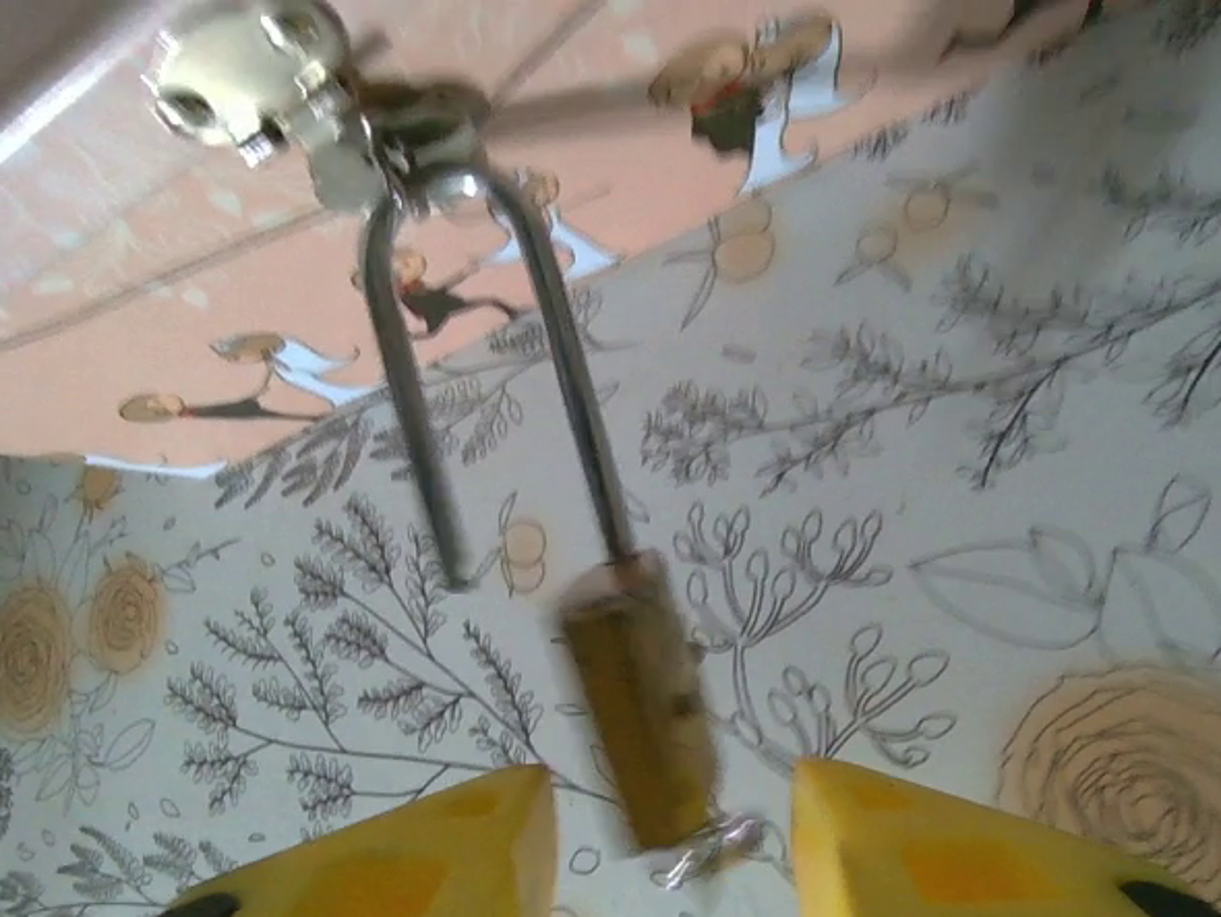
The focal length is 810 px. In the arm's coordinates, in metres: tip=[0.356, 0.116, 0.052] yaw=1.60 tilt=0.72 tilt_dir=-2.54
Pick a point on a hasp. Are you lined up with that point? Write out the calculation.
Hasp: at (261, 81)
Spot straight below the gripper: (780, 750)
Error right in the image ≈ -0.030 m
Error up in the image ≈ 0.078 m
Image right, in the arm's axes = (cos(yaw), sin(yaw)) = (cos(1.60), sin(1.60)) = (-0.029, 1.000)
Image up, in the arm's axes = (-sin(yaw), cos(yaw)) = (-1.000, -0.029)
Move = error right × image right + error up × image up = -0.030 × (-0.029, 1.000) + 0.078 × (-1.000, -0.029) = (-0.077, -0.032) m
New position = tip + move = (0.356, 0.116) + (-0.077, -0.032) = (0.279, 0.084) m
Length of the move = √((-0.077)² + (-0.032)²) = 0.083 m
Lined up (within 0.02 m)? 0.083 ≥ 0.02, so no
